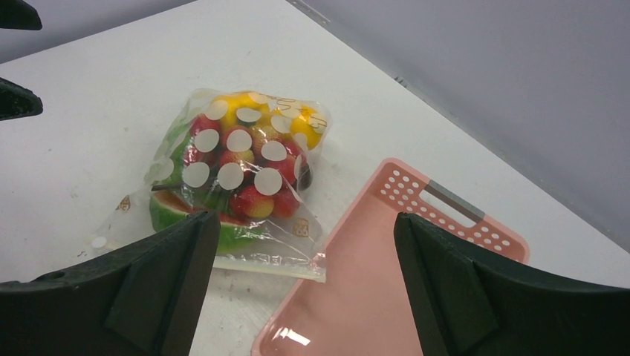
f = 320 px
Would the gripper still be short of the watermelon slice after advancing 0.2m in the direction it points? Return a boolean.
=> false
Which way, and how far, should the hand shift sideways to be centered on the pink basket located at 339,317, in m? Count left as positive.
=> -0.036
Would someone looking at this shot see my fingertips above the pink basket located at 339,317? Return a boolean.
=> true
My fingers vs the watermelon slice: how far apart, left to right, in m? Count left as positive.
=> 0.152
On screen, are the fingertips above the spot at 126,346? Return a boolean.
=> true
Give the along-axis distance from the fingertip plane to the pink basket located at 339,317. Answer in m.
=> 0.039
